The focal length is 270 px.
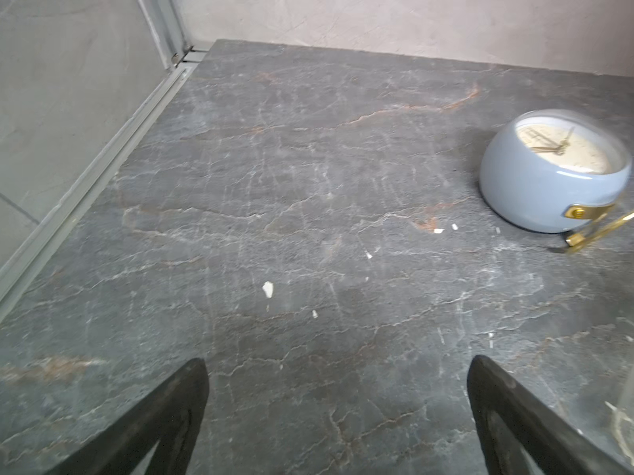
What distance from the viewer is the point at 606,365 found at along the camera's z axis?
0.145 m

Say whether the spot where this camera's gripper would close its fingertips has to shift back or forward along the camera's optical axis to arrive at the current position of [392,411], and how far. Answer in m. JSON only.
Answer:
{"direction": "forward", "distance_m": 0.044}

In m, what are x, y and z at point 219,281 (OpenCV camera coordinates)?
(-0.063, 0.026, 0.181)

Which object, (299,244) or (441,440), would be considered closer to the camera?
(441,440)

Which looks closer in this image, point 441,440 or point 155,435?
point 155,435

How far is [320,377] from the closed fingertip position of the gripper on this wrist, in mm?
59

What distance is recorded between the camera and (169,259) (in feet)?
0.625

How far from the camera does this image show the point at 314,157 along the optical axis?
24.0 centimetres

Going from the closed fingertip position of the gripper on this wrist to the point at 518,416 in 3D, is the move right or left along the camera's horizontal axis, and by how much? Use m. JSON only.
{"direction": "right", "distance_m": 0.043}

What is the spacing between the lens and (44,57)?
252 millimetres

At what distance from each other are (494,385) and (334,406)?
3.52 inches

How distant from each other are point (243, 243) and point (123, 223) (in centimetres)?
9.1

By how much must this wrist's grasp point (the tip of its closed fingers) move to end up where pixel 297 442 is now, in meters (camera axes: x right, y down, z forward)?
(-0.016, 0.047, 0.040)

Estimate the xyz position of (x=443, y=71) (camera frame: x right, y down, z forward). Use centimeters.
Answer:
(16.1, -19.9, 31.9)

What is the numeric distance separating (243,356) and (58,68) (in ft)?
1.016

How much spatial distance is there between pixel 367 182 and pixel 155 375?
0.185 meters

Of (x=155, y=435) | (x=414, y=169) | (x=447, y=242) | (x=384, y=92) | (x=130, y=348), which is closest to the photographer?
(x=155, y=435)

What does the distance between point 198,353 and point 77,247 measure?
118mm

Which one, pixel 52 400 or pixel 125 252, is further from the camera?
pixel 125 252

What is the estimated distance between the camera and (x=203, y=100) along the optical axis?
28.9cm

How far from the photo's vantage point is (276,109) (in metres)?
0.279

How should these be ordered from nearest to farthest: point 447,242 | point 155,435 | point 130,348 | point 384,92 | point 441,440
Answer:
point 155,435 < point 441,440 < point 130,348 < point 447,242 < point 384,92

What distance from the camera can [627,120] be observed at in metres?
0.263

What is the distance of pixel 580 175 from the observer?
15.2cm

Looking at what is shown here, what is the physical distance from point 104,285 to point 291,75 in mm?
268

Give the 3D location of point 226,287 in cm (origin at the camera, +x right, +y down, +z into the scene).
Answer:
(-5.8, 2.9, 17.9)

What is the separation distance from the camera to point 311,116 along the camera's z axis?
10.73 inches
